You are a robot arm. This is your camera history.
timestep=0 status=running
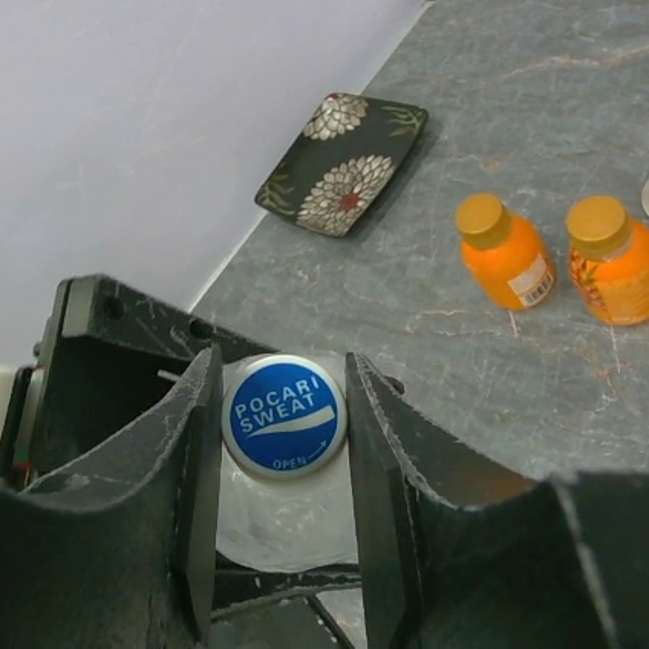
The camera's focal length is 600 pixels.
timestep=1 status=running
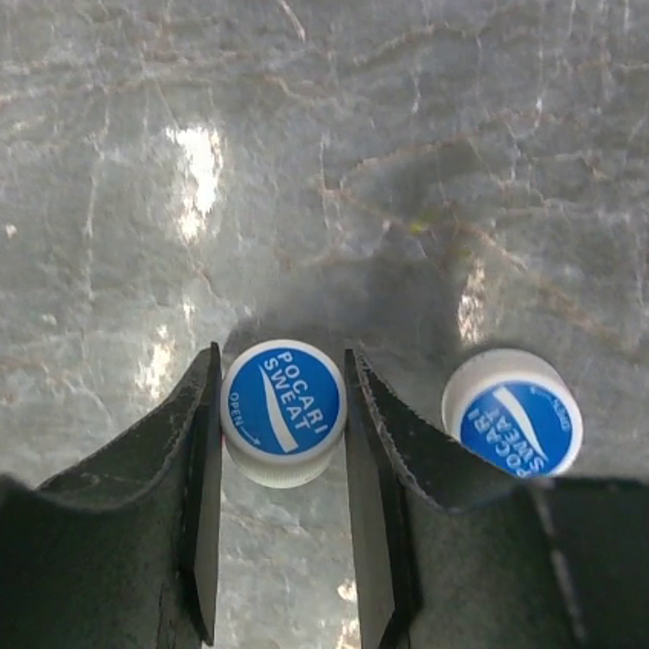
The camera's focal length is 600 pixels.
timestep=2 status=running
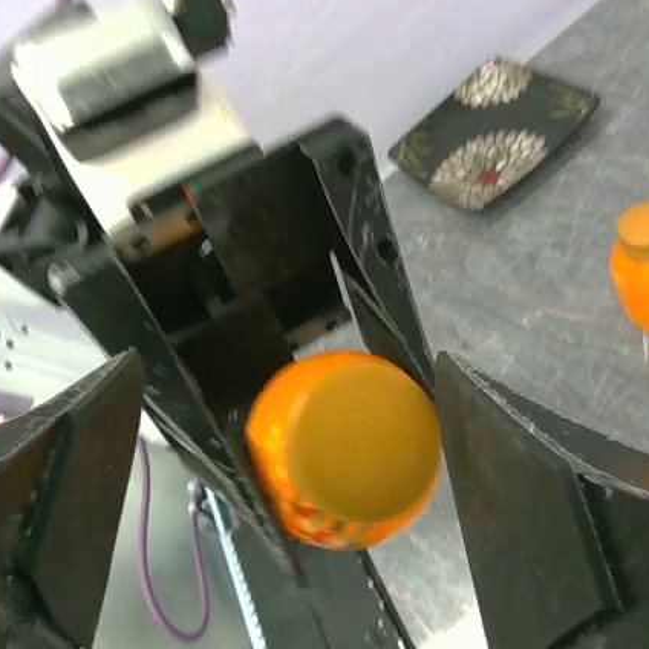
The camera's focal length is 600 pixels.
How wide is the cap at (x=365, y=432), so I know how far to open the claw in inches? 1.6 inches
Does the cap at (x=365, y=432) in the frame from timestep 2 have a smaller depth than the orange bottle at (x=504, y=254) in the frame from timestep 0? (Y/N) Y
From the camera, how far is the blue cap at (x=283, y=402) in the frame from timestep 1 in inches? 5.0 inches
